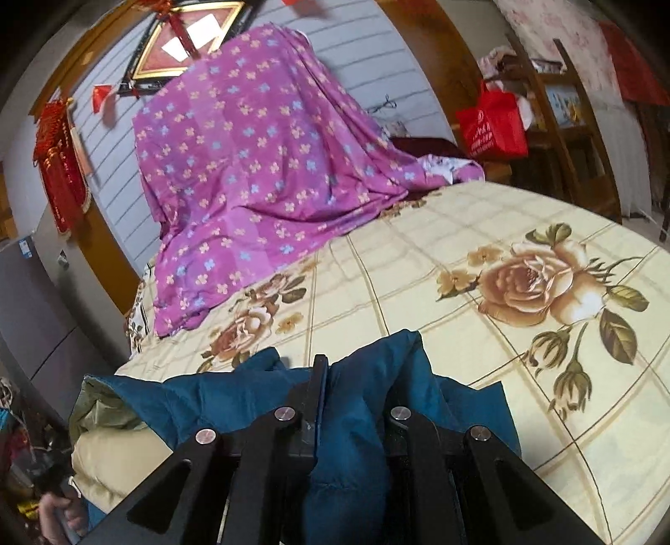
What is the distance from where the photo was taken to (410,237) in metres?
0.489

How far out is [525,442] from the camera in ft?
0.416

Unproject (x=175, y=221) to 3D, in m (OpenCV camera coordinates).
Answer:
(-0.665, -0.316, 0.879)

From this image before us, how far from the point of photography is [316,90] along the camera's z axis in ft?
2.294

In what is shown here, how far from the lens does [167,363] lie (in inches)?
22.32

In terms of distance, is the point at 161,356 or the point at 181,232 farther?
the point at 181,232

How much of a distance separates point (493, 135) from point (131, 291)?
6.309 ft

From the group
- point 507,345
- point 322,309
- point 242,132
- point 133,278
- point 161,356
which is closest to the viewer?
point 507,345

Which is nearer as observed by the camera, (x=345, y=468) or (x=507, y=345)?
(x=345, y=468)

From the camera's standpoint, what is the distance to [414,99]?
87.3 centimetres

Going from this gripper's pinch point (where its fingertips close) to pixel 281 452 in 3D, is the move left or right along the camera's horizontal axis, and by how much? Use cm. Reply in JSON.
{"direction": "left", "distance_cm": 1.8}

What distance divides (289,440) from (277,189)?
0.939 meters

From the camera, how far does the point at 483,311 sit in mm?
252

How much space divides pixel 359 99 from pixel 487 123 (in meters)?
0.546

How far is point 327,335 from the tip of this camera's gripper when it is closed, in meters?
0.232

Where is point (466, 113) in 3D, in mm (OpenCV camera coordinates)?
(580, -828, 831)

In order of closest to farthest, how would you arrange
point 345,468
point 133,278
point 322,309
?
1. point 345,468
2. point 322,309
3. point 133,278

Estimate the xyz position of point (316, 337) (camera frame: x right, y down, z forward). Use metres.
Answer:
(-0.029, 0.056, 0.365)

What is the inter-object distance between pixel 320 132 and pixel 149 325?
1.058 meters

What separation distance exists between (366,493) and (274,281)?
0.622 m

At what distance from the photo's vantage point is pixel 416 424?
0.249ft

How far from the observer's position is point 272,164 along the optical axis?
33.43 inches

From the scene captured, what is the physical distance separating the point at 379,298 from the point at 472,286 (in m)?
0.136

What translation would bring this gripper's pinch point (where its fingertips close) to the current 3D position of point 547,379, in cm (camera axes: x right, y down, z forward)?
(17.2, 3.1, 2.3)

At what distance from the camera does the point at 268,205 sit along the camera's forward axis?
2.937 ft

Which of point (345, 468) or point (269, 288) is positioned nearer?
point (345, 468)

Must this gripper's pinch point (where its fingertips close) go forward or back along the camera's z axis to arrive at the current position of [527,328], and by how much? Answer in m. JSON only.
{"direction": "forward", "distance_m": 0.072}
